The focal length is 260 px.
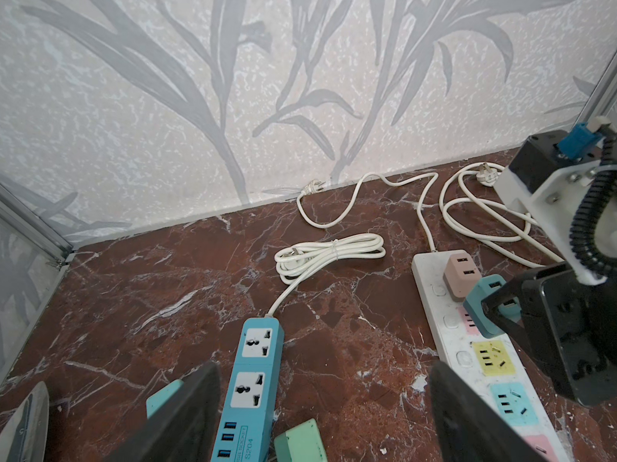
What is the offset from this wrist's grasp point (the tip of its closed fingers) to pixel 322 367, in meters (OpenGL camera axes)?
(0.013, -0.112, -0.238)

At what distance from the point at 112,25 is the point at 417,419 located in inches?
23.90

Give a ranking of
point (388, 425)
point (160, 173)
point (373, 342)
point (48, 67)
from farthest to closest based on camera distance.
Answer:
1. point (160, 173)
2. point (48, 67)
3. point (373, 342)
4. point (388, 425)

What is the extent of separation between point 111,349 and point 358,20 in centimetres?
59.6

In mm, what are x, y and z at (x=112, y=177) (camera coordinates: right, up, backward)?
(-366, 95, -513)

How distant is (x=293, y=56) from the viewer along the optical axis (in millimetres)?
425

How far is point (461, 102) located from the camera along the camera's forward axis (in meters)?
0.515

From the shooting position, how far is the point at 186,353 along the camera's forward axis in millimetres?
374

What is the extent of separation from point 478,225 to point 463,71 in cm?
27.9

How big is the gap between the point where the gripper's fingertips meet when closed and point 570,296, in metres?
0.154

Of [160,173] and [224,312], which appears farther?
[160,173]

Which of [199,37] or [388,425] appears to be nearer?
[388,425]

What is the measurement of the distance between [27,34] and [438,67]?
62.0 cm

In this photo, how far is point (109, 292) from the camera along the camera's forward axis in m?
0.468

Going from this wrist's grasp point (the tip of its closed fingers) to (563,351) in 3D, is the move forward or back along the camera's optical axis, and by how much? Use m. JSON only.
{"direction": "forward", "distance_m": 0.041}

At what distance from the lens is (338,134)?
0.524m

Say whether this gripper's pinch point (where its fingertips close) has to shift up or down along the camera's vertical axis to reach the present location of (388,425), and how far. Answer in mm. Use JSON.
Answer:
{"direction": "down", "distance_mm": 150}

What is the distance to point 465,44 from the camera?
1.465ft

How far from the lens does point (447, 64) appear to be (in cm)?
46.6

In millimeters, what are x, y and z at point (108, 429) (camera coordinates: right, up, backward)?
(-238, -223, -328)

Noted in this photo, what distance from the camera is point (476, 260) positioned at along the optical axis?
39.4cm

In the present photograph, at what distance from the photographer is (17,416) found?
339 millimetres

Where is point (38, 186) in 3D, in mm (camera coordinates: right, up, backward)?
(-487, 76, -502)

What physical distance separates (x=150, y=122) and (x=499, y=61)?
2.126 ft

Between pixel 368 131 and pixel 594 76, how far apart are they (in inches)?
19.67

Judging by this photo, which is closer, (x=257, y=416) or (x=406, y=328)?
(x=257, y=416)

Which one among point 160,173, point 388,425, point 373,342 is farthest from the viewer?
point 160,173
